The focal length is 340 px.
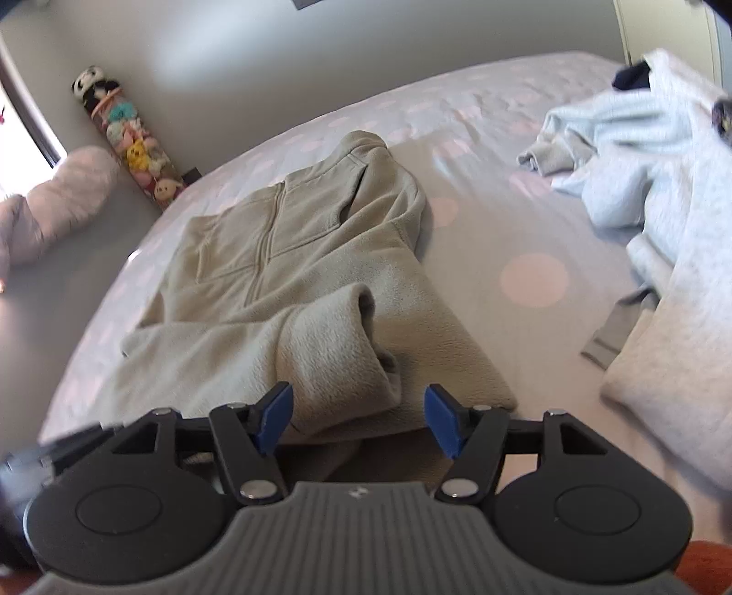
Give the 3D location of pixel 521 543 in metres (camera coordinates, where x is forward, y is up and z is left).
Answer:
(0.042, -0.037, -0.026)

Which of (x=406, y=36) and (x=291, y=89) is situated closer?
(x=406, y=36)

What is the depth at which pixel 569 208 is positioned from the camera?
344mm

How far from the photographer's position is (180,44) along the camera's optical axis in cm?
134.6

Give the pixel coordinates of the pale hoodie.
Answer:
(649,151)

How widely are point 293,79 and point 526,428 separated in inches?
80.53

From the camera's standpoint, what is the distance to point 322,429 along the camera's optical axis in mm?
196

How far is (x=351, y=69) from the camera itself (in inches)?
60.42

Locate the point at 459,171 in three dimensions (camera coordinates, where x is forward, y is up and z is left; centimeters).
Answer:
(47.6, 21.2, -15.2)

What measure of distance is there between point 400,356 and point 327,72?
1.885 metres

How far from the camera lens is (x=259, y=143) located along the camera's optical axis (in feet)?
6.170

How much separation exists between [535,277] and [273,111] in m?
1.937

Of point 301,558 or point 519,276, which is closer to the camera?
point 301,558

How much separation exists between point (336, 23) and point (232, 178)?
3.965 feet

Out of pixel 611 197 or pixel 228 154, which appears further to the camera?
pixel 228 154

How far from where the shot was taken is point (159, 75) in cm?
146.6

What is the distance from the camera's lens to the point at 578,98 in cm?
51.5

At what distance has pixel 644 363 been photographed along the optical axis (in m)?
0.172
